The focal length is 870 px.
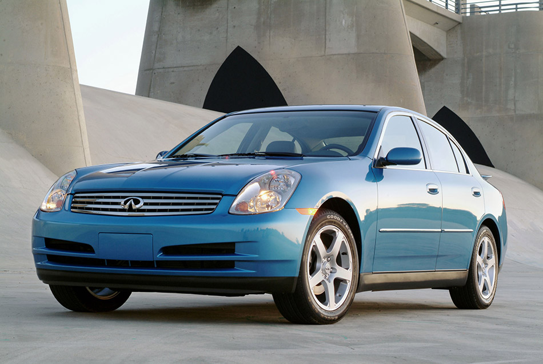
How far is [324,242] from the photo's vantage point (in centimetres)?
546

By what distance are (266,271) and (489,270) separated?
3289mm

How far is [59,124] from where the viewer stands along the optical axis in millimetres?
15047

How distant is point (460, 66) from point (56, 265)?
35373 mm

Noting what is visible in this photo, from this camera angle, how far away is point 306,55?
96.5ft

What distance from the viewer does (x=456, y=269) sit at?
6.96 metres

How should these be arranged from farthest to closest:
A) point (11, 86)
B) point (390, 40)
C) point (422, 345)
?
1. point (390, 40)
2. point (11, 86)
3. point (422, 345)

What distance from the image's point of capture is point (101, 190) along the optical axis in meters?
5.33

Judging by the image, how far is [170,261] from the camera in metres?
5.09

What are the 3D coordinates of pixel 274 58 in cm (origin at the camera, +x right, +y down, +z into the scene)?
(11, -428, 3000)

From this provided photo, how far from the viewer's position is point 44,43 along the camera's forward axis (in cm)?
1509

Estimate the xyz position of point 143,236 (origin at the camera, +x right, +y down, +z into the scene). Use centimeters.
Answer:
(-74, 32, 505)

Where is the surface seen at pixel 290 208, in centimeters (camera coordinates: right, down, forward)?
(11, 15, 507)

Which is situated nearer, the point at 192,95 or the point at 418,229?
the point at 418,229

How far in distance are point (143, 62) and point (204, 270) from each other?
94.4ft

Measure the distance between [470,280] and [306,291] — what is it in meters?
2.54

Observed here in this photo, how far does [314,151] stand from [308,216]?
1.07 meters

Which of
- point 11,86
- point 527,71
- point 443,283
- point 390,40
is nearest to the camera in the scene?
point 443,283

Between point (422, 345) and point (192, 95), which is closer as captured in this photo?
point (422, 345)

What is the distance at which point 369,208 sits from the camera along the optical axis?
5.74 meters

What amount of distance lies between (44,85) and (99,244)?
10424mm

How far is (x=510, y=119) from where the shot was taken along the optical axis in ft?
121
